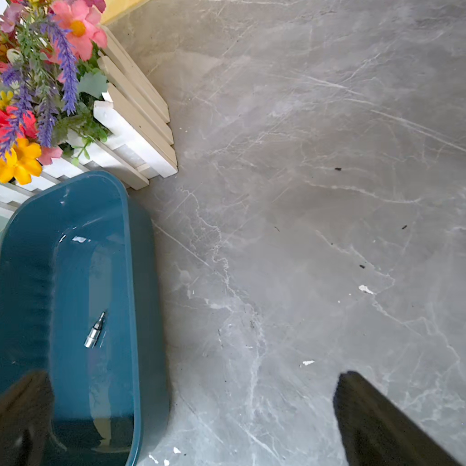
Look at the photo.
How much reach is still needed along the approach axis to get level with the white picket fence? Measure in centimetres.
22.8
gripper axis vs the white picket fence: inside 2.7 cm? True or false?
false
